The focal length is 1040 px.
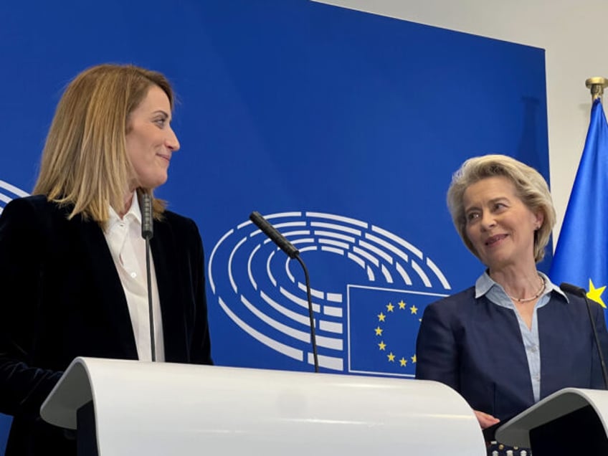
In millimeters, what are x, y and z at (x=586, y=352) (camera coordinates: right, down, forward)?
(776, 342, 2875)

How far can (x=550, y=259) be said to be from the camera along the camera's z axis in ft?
14.2

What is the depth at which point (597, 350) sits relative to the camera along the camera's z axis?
113 inches

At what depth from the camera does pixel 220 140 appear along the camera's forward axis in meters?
3.69

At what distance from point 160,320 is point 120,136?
0.51 m

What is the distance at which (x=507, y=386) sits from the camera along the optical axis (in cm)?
276

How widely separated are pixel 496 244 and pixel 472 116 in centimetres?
135

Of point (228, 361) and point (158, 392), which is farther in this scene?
point (228, 361)

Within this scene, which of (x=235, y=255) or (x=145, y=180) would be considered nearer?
(x=145, y=180)

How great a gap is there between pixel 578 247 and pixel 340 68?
122cm

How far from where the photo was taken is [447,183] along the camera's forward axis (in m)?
4.15

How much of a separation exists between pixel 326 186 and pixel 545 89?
1236 mm

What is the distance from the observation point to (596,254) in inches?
168

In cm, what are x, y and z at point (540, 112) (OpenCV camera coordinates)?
(101, -49, 446)

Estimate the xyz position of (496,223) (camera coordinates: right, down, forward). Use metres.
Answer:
(0.57, -0.01, 3.07)

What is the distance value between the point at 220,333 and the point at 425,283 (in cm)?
90

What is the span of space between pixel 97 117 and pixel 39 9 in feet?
3.29

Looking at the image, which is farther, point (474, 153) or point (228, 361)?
point (474, 153)

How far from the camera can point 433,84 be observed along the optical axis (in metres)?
4.26

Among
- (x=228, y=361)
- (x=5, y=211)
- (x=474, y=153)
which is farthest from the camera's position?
(x=474, y=153)

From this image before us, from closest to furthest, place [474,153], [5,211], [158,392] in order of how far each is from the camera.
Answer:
[158,392] → [5,211] → [474,153]

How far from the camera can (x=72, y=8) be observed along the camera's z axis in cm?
354

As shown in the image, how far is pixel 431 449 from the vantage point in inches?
64.9
